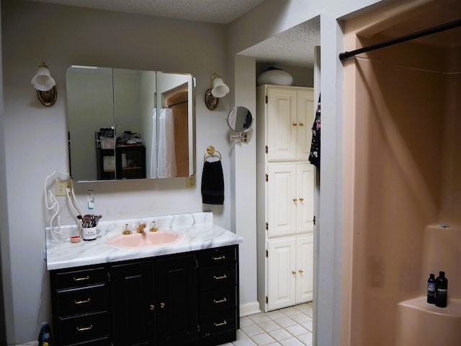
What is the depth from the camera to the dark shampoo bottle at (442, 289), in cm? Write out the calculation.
Edges: (442, 271), (440, 307)
Actual size parallel to the image plane ≈ 21.5 cm
Size in pixels = √((442 − 440)² + (307 − 271)²) = 36 px
Focal length ≈ 360 px
Distance from the camera = focal length × actual size / size in pixels = 360 × 21.5 / 36 = 215.0 cm
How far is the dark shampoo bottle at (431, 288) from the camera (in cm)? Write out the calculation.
Edges: (431, 273), (430, 304)
Actual size parallel to the image plane ≈ 18.5 cm
Size in pixels = √((431 − 430)² + (304 − 273)²) = 31 px
Distance from the camera = focal length × actual size / size in pixels = 360 × 18.5 / 31 = 214.8 cm
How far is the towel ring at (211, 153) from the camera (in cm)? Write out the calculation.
Edges: (203, 156), (221, 156)
Actual size parallel to the image plane ≈ 15.2 cm
Size in pixels = 221 − 203 = 18 px
Distance from the camera = focal length × actual size / size in pixels = 360 × 15.2 / 18 = 304.0 cm
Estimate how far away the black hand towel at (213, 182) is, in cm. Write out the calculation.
Edges: (212, 161), (212, 205)
Actual size parallel to the image plane ≈ 36.2 cm
Size in pixels = 205 − 161 = 44 px
Distance from the camera = focal length × actual size / size in pixels = 360 × 36.2 / 44 = 296.2 cm
